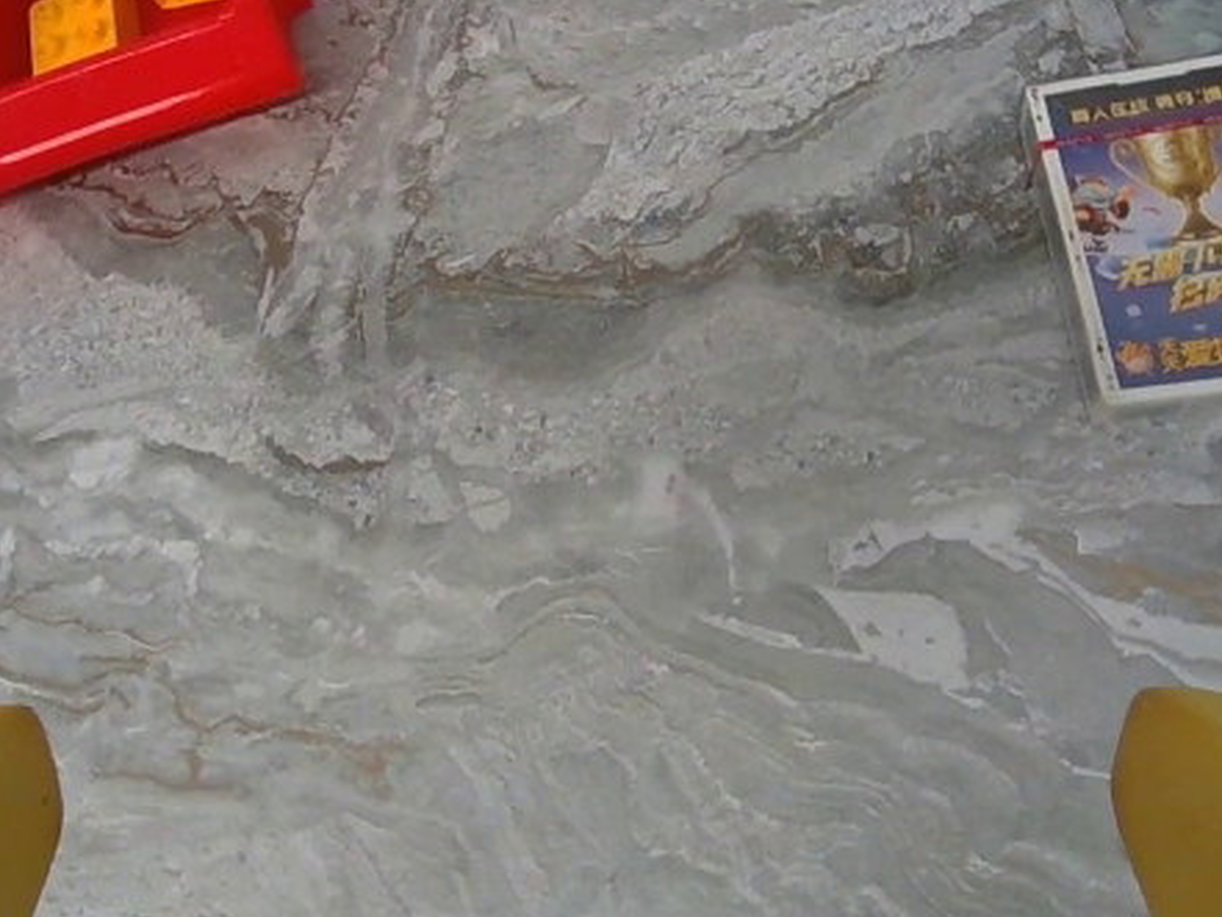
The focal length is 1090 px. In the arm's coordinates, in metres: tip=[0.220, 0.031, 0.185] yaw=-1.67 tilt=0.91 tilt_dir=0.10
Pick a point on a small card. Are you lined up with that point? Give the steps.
Small card: at (1203, 223)
Going straight down, the gripper lands at: (774, 812)
Offset right in the picture ≈ 0.115 m
Offset up in the picture ≈ 0.125 m
Picture right, in the arm's axes = (cos(yaw), sin(yaw)) = (cos(-1.67), sin(-1.67)) = (-0.099, -0.995)
Picture up, in the arm's axes = (-sin(yaw), cos(yaw)) = (0.995, -0.099)
Move = offset right × picture right + offset up × picture up = 0.115 × (-0.099, -0.995) + 0.125 × (0.995, -0.099) = (0.113, -0.127) m
New position = tip + move = (0.220, 0.031) + (0.113, -0.127) = (0.333, -0.096) m
Length of the move = √(0.113² + (-0.127)²) = 0.170 m
Lined up (within 0.02 m)? 0.170 ≥ 0.02, so no
